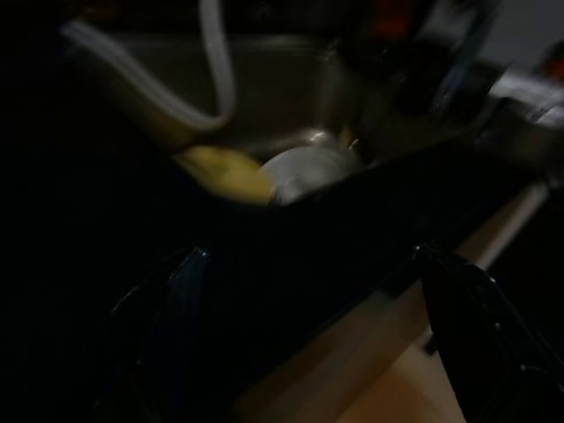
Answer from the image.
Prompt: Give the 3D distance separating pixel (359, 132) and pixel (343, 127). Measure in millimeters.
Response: ~38 millimeters.

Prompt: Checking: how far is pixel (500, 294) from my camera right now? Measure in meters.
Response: ~0.078 meters.

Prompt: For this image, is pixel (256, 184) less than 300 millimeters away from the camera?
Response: No.

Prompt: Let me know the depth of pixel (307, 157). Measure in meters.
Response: ~0.592 meters.

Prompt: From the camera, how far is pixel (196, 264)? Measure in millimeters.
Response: ~101 millimeters.

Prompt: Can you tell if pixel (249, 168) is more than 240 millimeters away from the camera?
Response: Yes.

